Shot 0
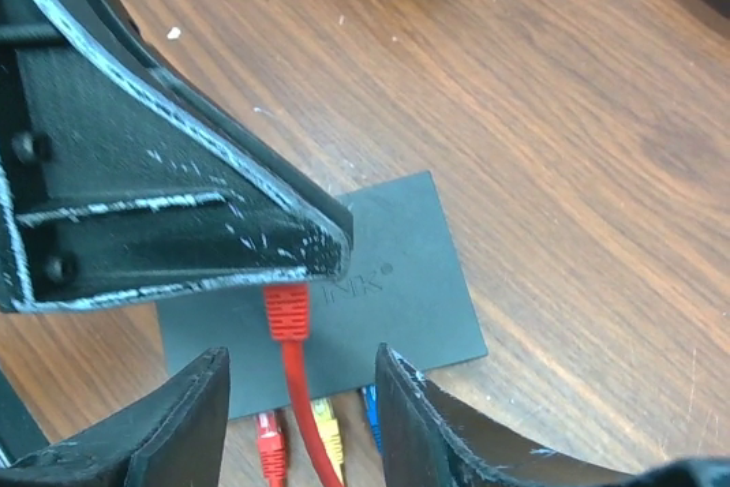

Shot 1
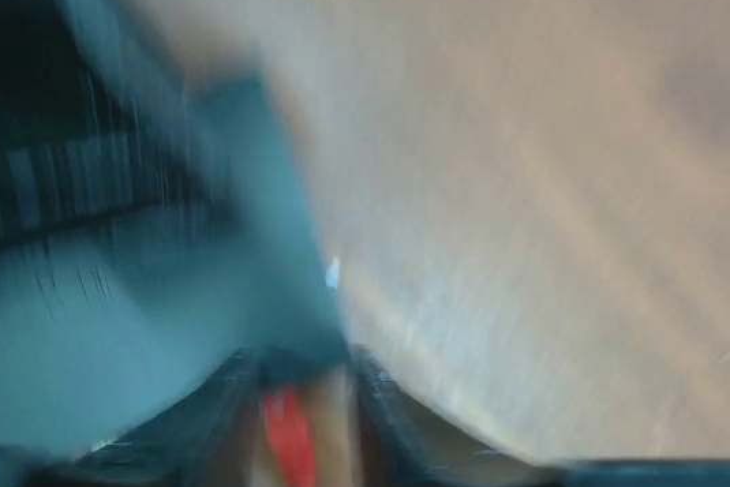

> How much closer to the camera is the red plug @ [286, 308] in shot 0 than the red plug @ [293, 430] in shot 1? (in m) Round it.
0.03 m
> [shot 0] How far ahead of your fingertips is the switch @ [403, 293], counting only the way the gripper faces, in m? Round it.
about 0.09 m
